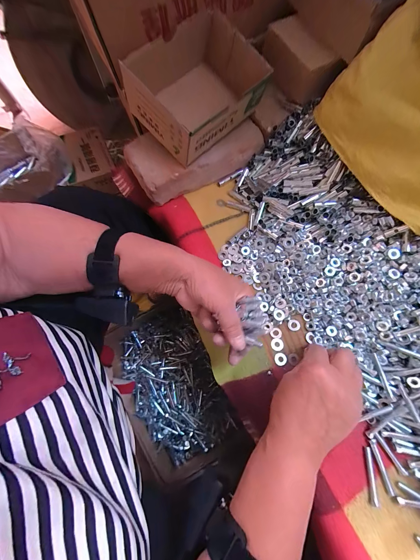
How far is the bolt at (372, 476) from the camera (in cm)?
27.5
